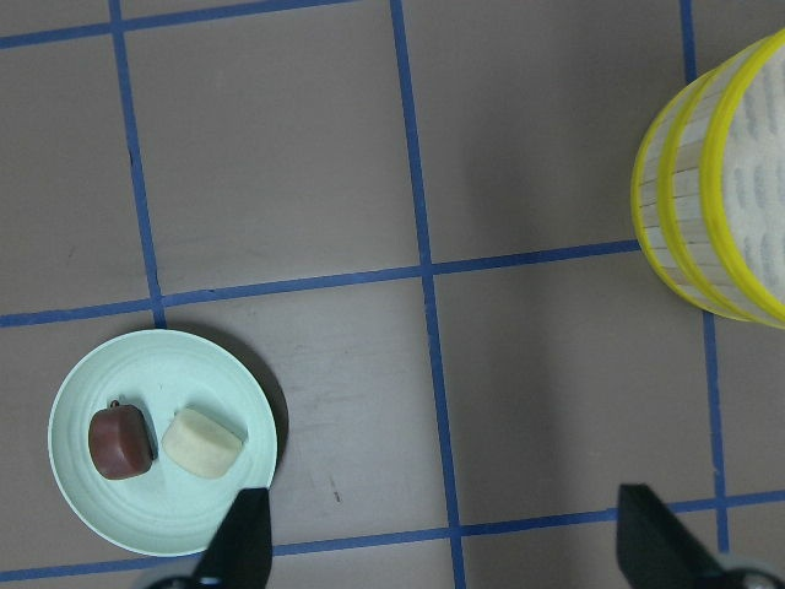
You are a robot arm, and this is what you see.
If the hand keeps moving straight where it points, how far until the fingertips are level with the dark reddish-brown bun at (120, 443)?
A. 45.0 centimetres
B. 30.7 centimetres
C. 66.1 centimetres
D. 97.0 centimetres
B. 30.7 centimetres
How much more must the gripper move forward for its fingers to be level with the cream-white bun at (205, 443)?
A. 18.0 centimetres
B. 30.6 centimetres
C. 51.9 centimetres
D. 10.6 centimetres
B. 30.6 centimetres
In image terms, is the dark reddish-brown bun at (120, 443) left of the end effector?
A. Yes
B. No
A. Yes
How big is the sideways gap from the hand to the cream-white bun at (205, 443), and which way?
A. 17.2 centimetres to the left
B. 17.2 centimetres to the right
A. 17.2 centimetres to the left
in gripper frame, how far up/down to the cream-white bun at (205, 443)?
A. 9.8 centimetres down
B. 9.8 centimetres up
A. 9.8 centimetres down
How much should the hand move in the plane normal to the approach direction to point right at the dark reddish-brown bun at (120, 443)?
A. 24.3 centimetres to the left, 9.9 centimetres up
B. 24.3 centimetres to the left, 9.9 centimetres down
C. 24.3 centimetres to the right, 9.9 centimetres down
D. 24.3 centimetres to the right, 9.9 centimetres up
B. 24.3 centimetres to the left, 9.9 centimetres down
